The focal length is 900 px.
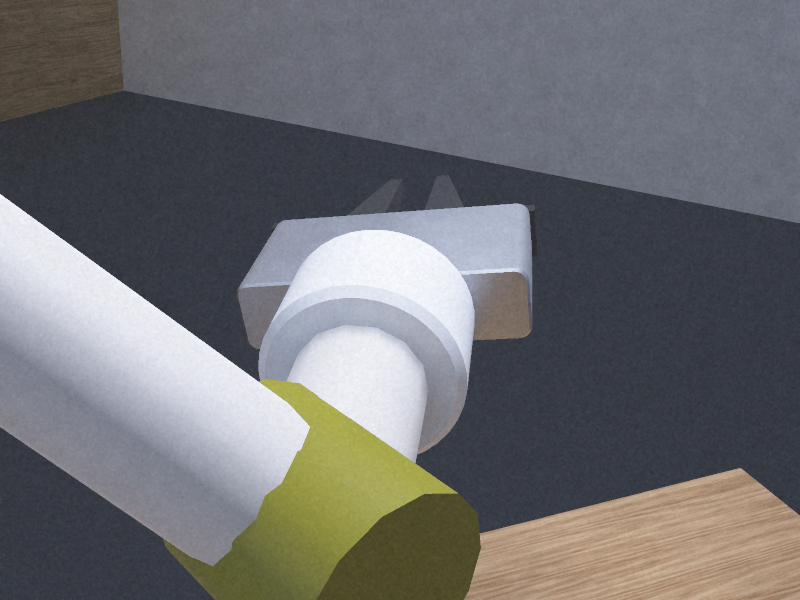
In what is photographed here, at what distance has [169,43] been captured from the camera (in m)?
4.043

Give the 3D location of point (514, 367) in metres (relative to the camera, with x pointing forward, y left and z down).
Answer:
(2.100, -0.266, 0.157)

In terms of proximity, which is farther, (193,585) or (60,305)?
(193,585)

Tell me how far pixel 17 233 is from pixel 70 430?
48 mm

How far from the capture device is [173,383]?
8.31 inches

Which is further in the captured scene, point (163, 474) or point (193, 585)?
point (193, 585)

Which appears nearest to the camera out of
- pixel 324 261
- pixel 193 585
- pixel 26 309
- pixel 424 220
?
pixel 26 309

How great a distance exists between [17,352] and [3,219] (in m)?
0.033

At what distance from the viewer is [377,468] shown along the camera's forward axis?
0.704ft

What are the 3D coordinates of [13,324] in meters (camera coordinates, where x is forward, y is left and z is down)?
(0.202, 0.086, 0.005)

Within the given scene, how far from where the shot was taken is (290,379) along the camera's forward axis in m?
0.276

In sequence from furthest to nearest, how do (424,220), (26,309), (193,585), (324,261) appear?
(193,585), (424,220), (324,261), (26,309)

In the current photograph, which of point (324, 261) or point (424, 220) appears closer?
point (324, 261)

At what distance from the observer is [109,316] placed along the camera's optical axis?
211mm

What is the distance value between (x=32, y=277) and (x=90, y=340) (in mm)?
20

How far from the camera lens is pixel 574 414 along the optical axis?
193.2 cm

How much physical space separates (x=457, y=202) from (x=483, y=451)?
1428 millimetres

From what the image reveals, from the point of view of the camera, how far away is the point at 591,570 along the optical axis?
533mm

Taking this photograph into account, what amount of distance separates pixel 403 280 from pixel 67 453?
0.395 ft

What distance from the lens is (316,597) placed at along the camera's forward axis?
0.635 ft

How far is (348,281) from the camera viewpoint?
0.938 feet

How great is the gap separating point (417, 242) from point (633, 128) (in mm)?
3135

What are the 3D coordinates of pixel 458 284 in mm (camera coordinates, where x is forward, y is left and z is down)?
(318, -21, -5)
